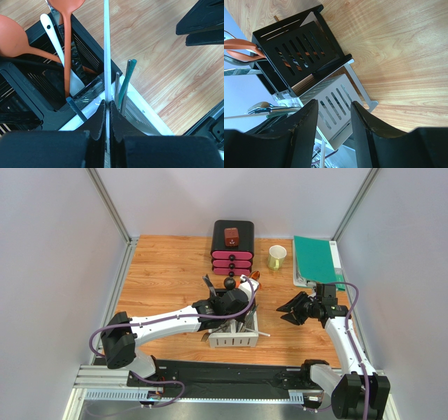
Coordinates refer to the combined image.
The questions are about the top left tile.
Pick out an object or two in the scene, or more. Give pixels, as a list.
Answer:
- thin white stick (107, 52)

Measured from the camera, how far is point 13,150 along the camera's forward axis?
0.100ft

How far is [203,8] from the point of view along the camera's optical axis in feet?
0.517

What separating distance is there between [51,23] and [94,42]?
5.1 cm

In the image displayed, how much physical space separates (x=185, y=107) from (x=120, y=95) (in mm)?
217

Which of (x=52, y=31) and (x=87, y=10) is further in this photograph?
(x=87, y=10)

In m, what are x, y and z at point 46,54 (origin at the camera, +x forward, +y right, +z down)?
(0.182, -0.080, -0.036)

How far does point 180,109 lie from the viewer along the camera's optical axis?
321mm

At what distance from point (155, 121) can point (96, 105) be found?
0.233ft

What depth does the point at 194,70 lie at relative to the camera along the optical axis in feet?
1.087

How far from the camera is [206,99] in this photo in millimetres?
331

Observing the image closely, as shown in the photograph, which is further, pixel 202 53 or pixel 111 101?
pixel 202 53

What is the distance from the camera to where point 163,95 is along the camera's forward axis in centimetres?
31.8

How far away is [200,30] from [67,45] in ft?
0.485

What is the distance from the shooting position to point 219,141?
12.61 inches

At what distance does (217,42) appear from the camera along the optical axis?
0.183m

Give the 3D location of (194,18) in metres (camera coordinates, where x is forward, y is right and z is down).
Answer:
(0.163, 0.088, -0.070)

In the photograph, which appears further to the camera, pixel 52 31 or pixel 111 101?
pixel 52 31
